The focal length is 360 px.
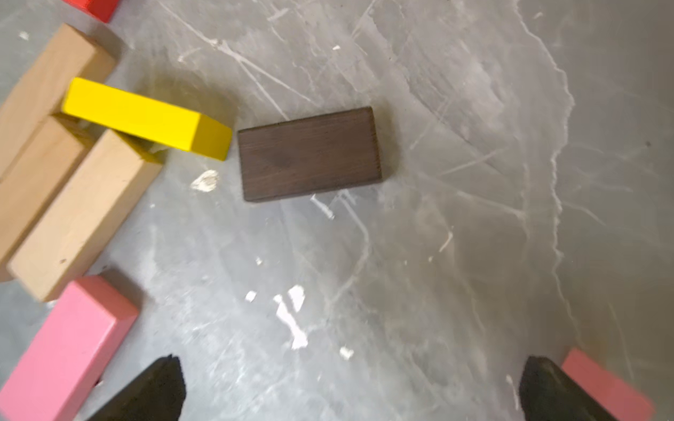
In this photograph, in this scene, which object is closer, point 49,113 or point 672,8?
point 672,8

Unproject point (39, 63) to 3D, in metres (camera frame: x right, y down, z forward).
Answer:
(-0.147, -0.068, 0.174)

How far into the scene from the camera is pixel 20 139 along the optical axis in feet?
0.572

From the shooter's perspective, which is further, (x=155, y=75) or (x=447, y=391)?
(x=155, y=75)

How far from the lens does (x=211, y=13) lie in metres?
0.177

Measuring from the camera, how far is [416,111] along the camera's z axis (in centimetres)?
16.0

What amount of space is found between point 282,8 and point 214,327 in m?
0.145

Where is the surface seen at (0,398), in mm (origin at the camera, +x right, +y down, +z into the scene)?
(-147, 75, 169)

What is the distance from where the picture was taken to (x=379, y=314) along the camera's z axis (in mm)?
161

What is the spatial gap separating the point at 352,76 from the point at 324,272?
85 millimetres

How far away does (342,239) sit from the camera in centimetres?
16.4

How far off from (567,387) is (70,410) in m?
0.194

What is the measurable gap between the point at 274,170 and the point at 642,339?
16.1cm

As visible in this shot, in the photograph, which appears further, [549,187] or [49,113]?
[49,113]

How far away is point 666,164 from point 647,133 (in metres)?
0.014

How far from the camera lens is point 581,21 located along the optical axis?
5.96 inches

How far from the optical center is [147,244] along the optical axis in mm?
178

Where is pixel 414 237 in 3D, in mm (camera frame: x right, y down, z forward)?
(35, 10, 159)

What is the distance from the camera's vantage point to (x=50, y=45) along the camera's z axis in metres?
0.174

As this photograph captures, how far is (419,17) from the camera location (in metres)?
0.161
